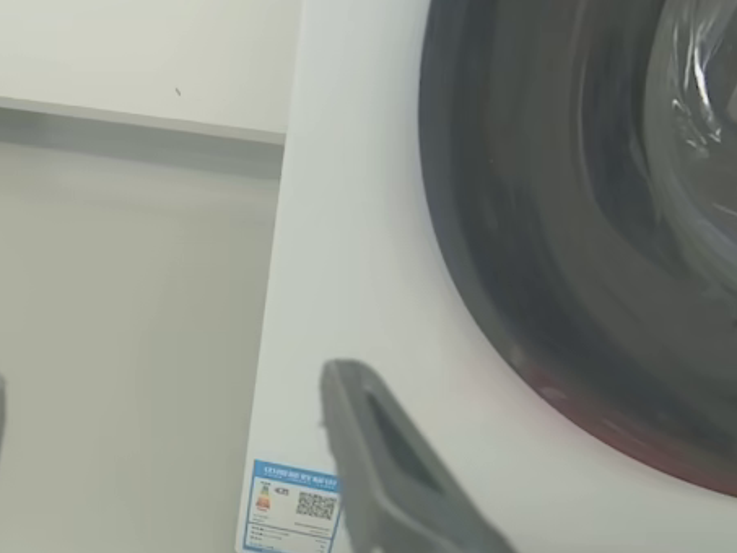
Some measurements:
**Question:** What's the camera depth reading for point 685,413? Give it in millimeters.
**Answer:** 460 millimeters

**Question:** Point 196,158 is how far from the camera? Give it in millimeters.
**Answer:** 1222 millimeters

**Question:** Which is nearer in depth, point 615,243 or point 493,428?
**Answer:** Point 615,243

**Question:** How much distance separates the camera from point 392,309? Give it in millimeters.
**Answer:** 479 millimeters

